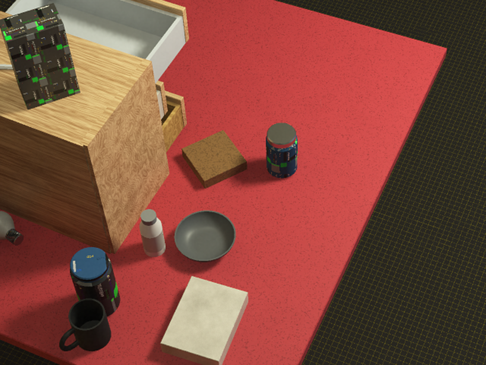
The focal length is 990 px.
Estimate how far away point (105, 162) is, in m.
1.81
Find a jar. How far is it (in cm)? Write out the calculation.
Pixel: (282, 150)
Endpoints: (281, 122), (281, 177)
Size in pixels = 177 - 122 = 55 px
Real size ~ 11.9 cm
Depth = focal length * real size / size in pixels = 990 * 11.9 / 55 = 214.2 cm
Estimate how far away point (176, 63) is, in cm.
230.9
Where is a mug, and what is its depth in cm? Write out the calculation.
Pixel: (87, 326)
Endpoints: (85, 299), (85, 350)
Size in pixels = 350 - 299 = 51 px
Real size ~ 9.6 cm
Depth = focal length * real size / size in pixels = 990 * 9.6 / 51 = 186.4 cm
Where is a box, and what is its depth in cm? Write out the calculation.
Pixel: (204, 322)
Endpoints: (188, 360), (220, 284)
Size in pixels = sqrt((220 - 188)**2 + (360 - 284)**2) = 82 px
Real size ~ 15.8 cm
Depth = focal length * real size / size in pixels = 990 * 15.8 / 82 = 190.8 cm
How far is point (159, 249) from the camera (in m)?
1.96
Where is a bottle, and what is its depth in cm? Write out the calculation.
Pixel: (152, 233)
Endpoints: (141, 235), (161, 231)
Size in pixels = sqrt((161 - 141)**2 + (235 - 231)**2) = 20 px
Real size ~ 4.0 cm
Depth = focal length * real size / size in pixels = 990 * 4.0 / 20 = 198.0 cm
